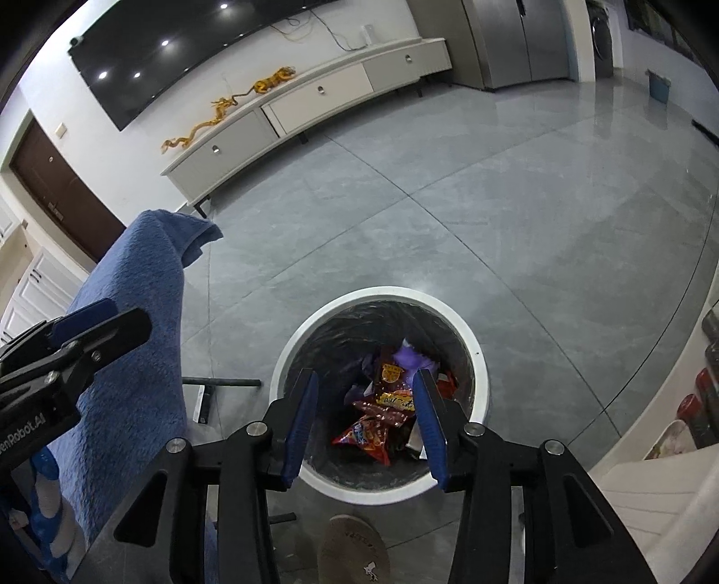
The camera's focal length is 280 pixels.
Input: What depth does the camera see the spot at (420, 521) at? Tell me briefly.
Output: Roughly 374 mm.
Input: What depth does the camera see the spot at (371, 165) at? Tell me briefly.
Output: Roughly 999 mm.
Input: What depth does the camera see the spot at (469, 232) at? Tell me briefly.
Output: Roughly 663 mm.
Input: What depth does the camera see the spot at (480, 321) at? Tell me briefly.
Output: Roughly 535 mm.
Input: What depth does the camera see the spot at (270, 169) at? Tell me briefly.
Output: Roughly 1367 mm.
